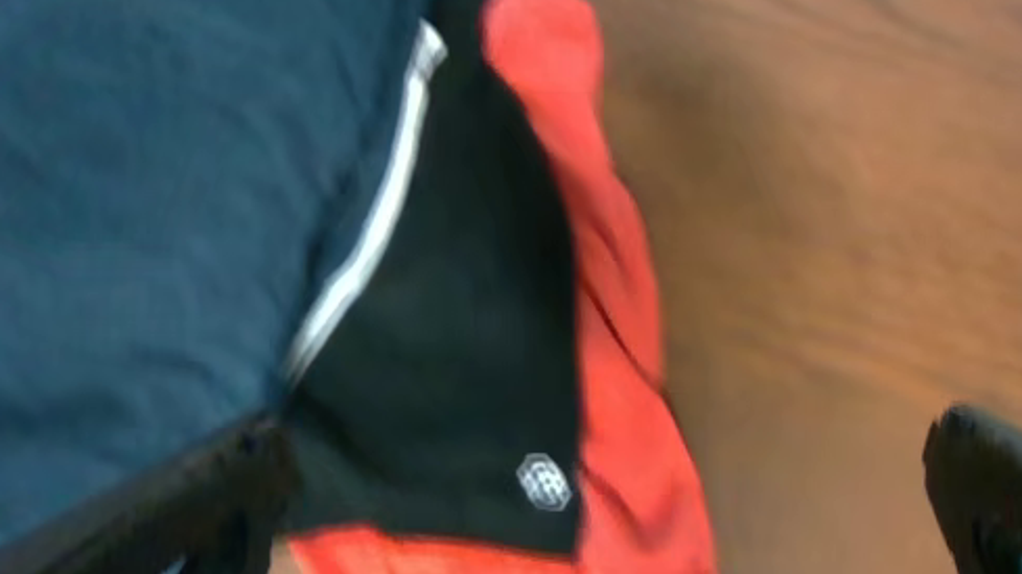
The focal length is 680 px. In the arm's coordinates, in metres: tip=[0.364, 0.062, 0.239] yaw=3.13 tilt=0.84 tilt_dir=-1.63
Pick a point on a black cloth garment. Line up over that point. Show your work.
Black cloth garment: at (433, 403)
Spot straight below the gripper: (577, 467)
Error right in the image ≈ -0.068 m
Error up in the image ≈ 0.027 m
Image right, in the arm's axes = (cos(yaw), sin(yaw)) = (cos(3.13), sin(3.13)) = (-1.000, 0.012)
Image up, in the arm's axes = (-sin(yaw), cos(yaw)) = (-0.012, -1.000)
Move = error right × image right + error up × image up = -0.068 × (-1.000, 0.012) + 0.027 × (-0.012, -1.000) = (0.068, -0.028) m
Target = tip + move = (0.364, 0.062) + (0.068, -0.028) = (0.432, 0.034) m
Distance to move = √(0.068² + (-0.028)²) = 0.074 m
Lined up to begin with (within 0.02 m)? 0.074 ≥ 0.02, so no
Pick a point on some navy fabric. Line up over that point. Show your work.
Navy fabric: at (174, 55)
Spot straight below the gripper: (577, 467)
Error right in the image ≈ -0.217 m
Error up in the image ≈ 0.198 m
Image right, in the arm's axes = (cos(yaw), sin(yaw)) = (cos(3.13), sin(3.13)) = (-1.000, 0.012)
Image up, in the arm's axes = (-sin(yaw), cos(yaw)) = (-0.012, -1.000)
Move = error right × image right + error up × image up = -0.217 × (-1.000, 0.012) + 0.198 × (-0.012, -1.000) = (0.215, -0.201) m
Target = tip + move = (0.364, 0.062) + (0.215, -0.201) = (0.579, -0.139) m
Distance to move = √(0.215² + (-0.201)²) = 0.294 m
Lined up to begin with (within 0.02 m)? 0.294 ≥ 0.02, so no
